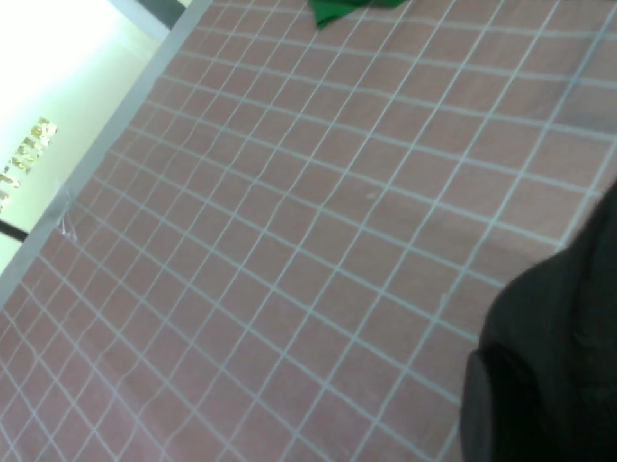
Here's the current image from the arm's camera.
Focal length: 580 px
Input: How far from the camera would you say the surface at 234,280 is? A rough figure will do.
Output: 52 cm
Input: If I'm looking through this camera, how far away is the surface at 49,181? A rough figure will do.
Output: 81 cm
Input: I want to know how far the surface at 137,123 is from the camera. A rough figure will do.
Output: 75 cm
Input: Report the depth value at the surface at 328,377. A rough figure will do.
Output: 42 cm
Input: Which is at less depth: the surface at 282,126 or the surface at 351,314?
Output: The surface at 351,314
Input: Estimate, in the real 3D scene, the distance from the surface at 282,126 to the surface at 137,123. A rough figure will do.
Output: 26 cm
